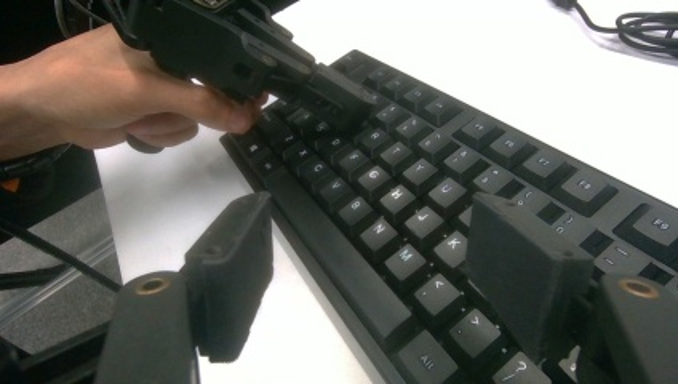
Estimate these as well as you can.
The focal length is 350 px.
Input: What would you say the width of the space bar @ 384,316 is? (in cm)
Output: 1.6 cm.
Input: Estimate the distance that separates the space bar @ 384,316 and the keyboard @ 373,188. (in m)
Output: 0.065 m.
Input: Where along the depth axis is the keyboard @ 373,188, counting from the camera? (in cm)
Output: 17.8 cm.
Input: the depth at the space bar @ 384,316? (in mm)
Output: 138 mm.
